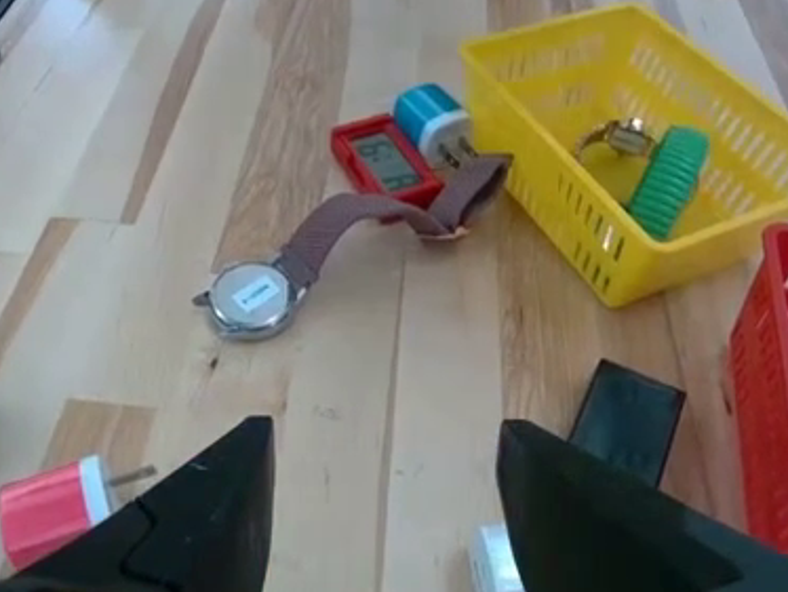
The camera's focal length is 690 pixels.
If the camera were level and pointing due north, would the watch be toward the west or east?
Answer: west
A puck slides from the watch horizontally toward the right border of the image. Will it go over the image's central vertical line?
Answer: yes
